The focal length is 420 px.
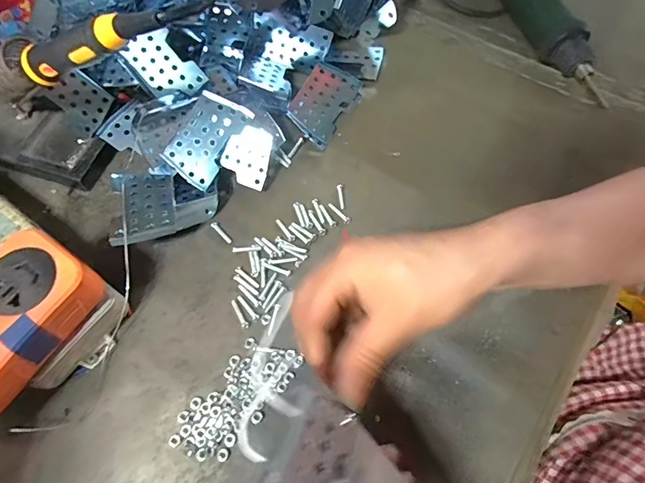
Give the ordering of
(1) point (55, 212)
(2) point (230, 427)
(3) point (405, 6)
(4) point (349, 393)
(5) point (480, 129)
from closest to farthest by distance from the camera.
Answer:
(4) point (349, 393) → (2) point (230, 427) → (1) point (55, 212) → (5) point (480, 129) → (3) point (405, 6)

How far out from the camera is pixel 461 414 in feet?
0.91

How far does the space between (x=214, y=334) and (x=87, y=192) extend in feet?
0.56

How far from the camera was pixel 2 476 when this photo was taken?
0.863ft

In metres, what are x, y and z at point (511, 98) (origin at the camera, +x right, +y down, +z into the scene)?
(0.174, -0.133, 0.390)

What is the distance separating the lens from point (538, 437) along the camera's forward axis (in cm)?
27.2

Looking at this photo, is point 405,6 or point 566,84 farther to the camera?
point 405,6

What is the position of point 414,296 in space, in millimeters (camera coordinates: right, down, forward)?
(47, 28, 217)

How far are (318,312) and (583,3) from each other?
1.547ft

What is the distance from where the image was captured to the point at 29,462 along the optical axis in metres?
0.27

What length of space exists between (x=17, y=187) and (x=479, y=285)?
372mm

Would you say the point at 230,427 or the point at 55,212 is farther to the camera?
the point at 55,212

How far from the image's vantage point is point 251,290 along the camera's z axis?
0.31 m

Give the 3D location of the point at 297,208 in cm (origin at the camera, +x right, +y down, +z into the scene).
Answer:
(-2.0, -2.7, 34.0)

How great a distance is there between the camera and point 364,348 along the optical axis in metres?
0.22

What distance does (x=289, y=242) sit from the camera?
32.7cm

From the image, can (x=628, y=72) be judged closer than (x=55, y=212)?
No

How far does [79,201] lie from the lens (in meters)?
0.35

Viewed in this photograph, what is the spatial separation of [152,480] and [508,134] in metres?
0.38

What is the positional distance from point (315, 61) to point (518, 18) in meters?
0.22

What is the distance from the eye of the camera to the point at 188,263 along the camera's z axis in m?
0.32

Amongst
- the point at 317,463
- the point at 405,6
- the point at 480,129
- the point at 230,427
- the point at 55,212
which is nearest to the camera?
the point at 317,463

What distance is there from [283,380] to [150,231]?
14.1 cm
